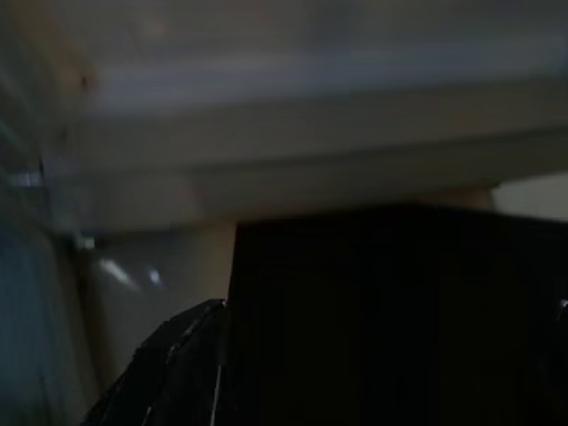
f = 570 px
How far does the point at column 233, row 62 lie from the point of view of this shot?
43.7 centimeters.
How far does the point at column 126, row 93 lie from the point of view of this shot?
43.0 centimeters.
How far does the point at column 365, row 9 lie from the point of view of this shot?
41.2 centimeters.
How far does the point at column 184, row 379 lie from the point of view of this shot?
8.8 centimeters.
